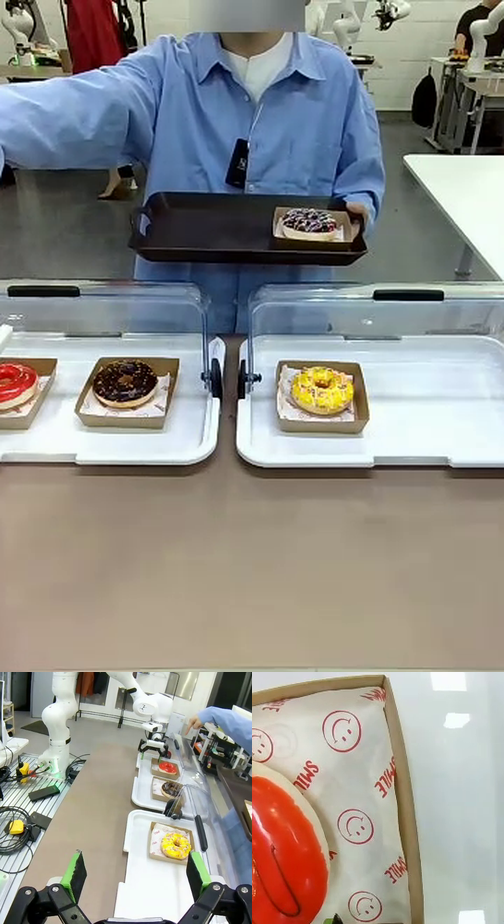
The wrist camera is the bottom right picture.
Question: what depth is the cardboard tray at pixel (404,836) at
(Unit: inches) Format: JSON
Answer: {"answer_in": 5.7}

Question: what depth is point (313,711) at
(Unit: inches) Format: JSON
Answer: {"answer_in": 5.3}

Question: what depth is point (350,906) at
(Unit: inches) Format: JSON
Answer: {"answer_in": 6.4}

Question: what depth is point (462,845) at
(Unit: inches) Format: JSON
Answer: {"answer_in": 5.6}

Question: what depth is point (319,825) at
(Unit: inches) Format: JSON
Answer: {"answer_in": 5.6}

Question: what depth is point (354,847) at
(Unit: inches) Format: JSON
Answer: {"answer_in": 5.9}

